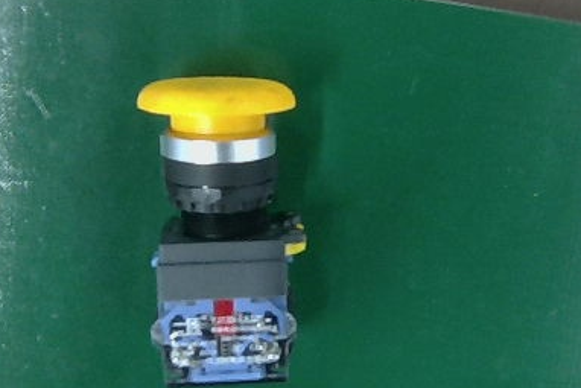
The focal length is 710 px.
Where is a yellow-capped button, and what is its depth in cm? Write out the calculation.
Pixel: (207, 107)
Edges: (139, 107), (294, 107)
Size in pixels = 294 - 139 = 155 px
Real size ≈ 4.0 cm
Depth = focal length × real size / size in pixels = 710 × 4.0 / 155 = 18.3 cm
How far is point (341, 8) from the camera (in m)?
0.193
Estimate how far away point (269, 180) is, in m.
0.183
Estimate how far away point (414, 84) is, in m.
0.199
